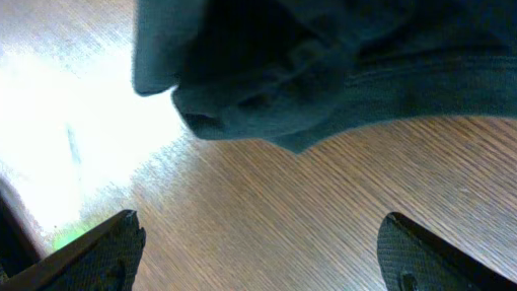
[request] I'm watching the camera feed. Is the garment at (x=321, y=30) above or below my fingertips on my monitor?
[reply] Above
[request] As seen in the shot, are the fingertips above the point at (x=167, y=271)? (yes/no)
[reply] Yes
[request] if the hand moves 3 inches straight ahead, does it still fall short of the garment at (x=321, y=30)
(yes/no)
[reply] No
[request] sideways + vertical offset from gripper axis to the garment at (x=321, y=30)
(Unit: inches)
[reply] Right 0.8 inches, up 2.0 inches
